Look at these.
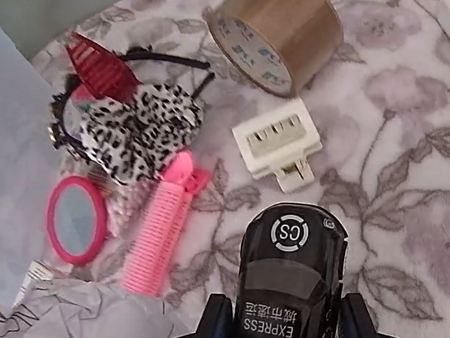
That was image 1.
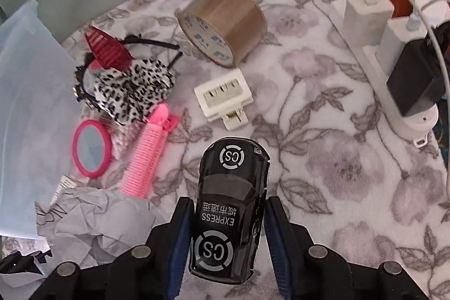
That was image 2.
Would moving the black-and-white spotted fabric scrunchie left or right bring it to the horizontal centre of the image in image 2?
Right.
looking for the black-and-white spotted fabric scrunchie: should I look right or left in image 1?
Left.
